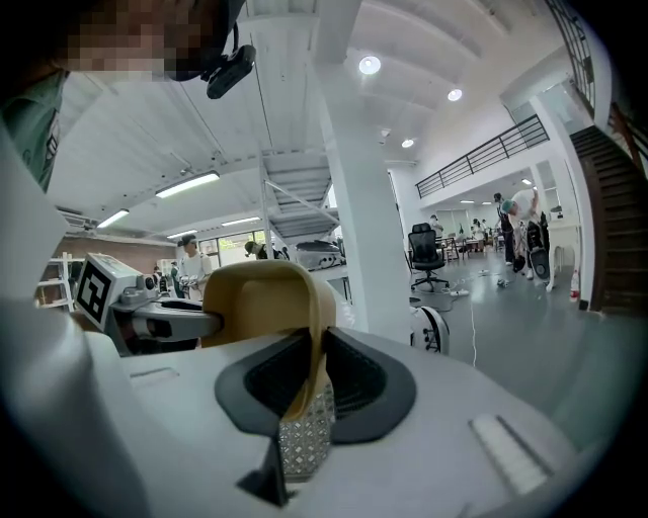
In terms of depth, which comes first from the camera: the wall at pixel (367, 223) or point (272, 221)?
wall at pixel (367, 223)
Of point (277, 175) and point (215, 221), which is a longer way from the camera?
point (215, 221)
Judge whether point (425, 145) lies more than 1000 cm away from the camera. Return a boolean.
false
